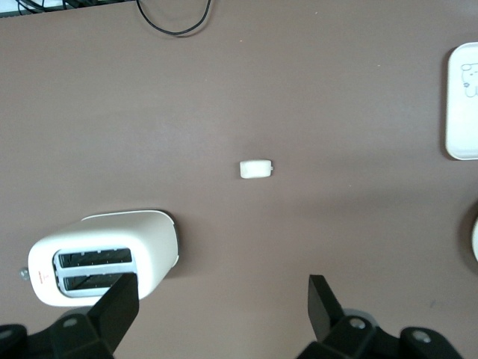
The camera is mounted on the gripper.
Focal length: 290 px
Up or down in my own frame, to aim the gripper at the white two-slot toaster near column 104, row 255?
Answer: Down.
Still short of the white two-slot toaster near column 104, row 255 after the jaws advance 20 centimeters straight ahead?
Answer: Yes.
